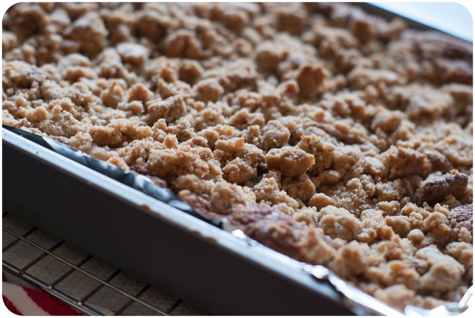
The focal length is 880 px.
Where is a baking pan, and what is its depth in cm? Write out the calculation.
Position in the image: (172, 239)
Edge pixels: (5, 171), (453, 313)
Apparent span = √((453 - 5)² + (313 - 171)²) = 470 px
Physical span ≈ 22.5 cm
Depth = focal length × physical span / apparent span = 880 × 22.5 / 470 = 42.1 cm
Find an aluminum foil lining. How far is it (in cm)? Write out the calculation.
Position in the image: (315, 270)
Edge pixels: (3, 125), (454, 314)
Apparent span = √((454 - 3)² + (314 - 125)²) = 489 px
Physical span ≈ 22.0 cm
Depth = focal length × physical span / apparent span = 880 × 22.0 / 489 = 39.6 cm
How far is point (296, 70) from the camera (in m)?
0.549
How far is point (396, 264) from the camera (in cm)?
40.3
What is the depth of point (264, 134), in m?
0.476
